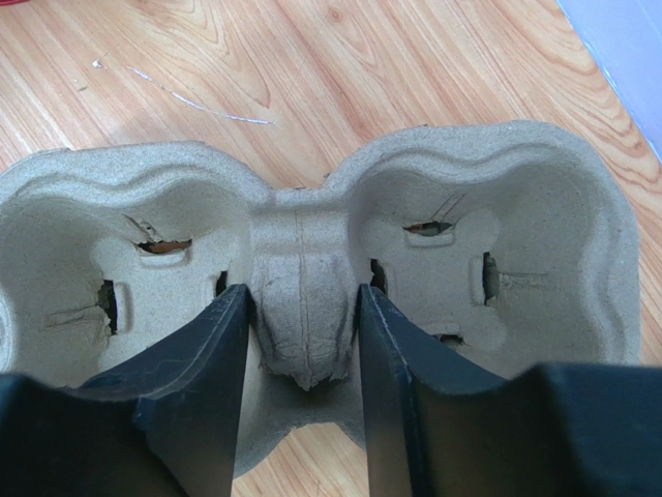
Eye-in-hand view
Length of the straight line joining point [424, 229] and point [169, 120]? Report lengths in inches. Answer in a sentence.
The estimated distance from point [169, 120] to point [424, 229] is 4.9 in.

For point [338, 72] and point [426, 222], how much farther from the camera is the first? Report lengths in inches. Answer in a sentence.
Relative to the camera, point [338, 72] is deeper than point [426, 222] by 1.3 in.

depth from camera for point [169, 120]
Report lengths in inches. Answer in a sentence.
The distance from the camera to point [169, 120] comes out to 7.9 in.

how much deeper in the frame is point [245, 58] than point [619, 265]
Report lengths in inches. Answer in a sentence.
Depth-wise, point [245, 58] exceeds point [619, 265] by 2.4 in.

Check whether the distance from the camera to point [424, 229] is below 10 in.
Yep

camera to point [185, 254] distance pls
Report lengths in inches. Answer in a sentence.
Point [185, 254] has a depth from the camera of 6.9 in.

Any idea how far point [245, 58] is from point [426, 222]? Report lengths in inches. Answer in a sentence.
As the crow flies, point [245, 58] to point [426, 222] is 4.5 in.

